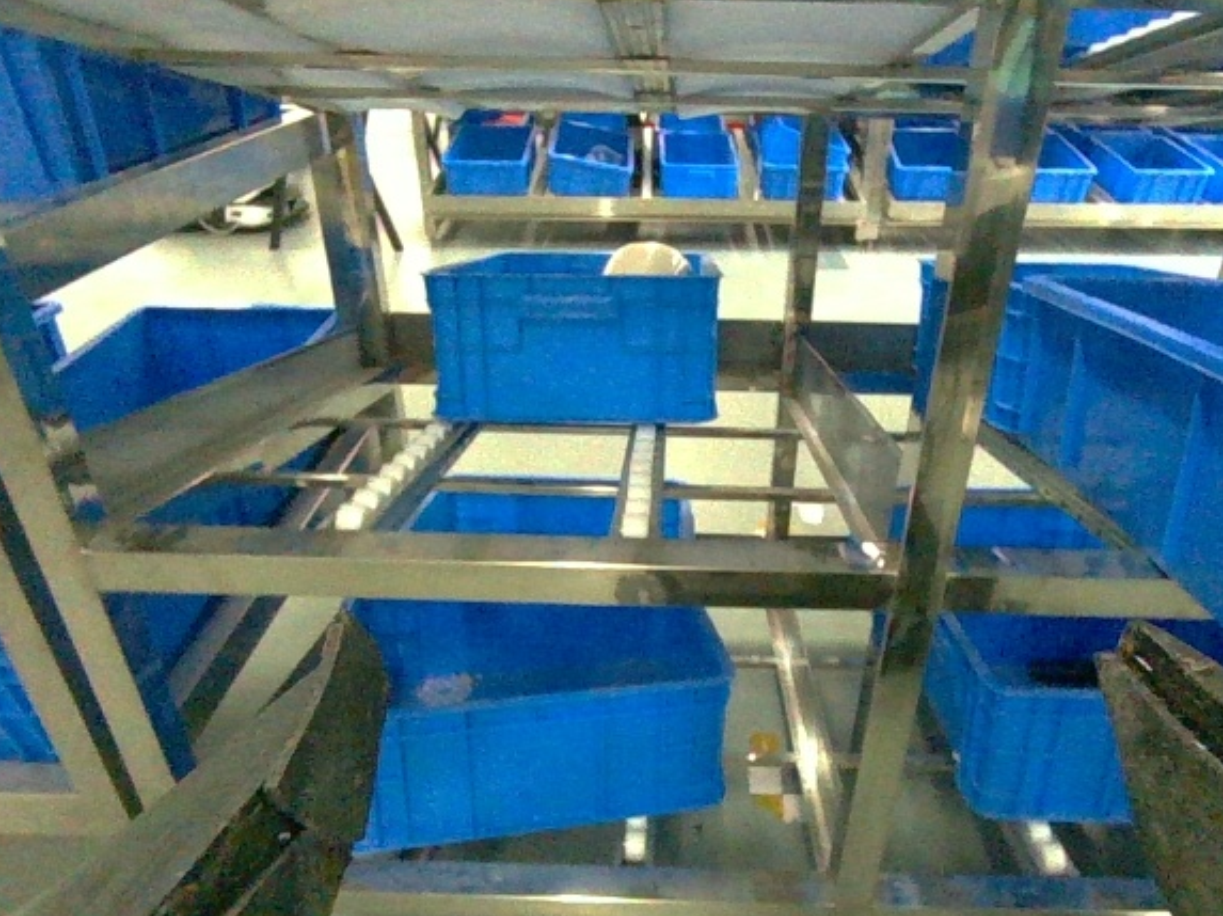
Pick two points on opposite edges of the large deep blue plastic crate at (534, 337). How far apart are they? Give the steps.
Actual size ≈ 30.0 cm
Endpoints: (436, 337), (716, 337)
Size in pixels = 716 − 436 = 280 px
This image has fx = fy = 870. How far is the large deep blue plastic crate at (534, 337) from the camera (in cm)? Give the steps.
Depth = focal length × actual size / size in pixels = 870 × 30.0 / 280 = 93.2 cm
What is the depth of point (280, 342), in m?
1.399
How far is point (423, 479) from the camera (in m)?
0.862
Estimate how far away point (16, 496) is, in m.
0.632
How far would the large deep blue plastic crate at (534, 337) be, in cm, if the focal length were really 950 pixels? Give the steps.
Depth = focal length × actual size / size in pixels = 950 × 30.0 / 280 = 101.8 cm
